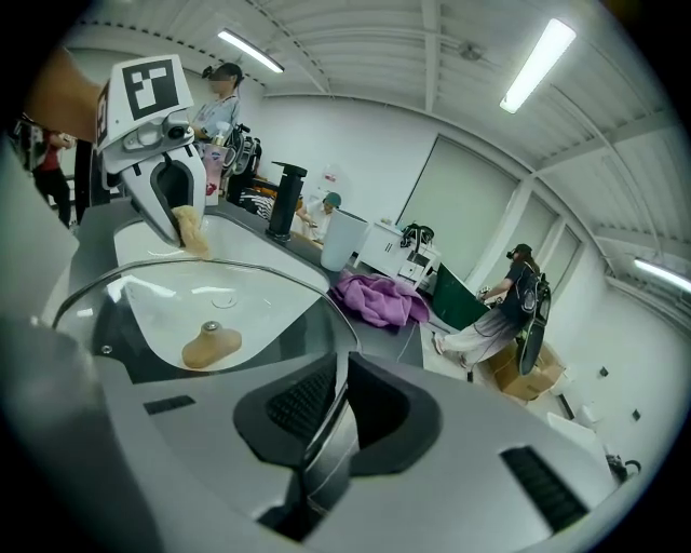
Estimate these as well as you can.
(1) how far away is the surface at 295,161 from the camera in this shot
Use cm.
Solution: That's 275.1 cm.
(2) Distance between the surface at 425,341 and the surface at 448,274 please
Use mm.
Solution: approx 984 mm
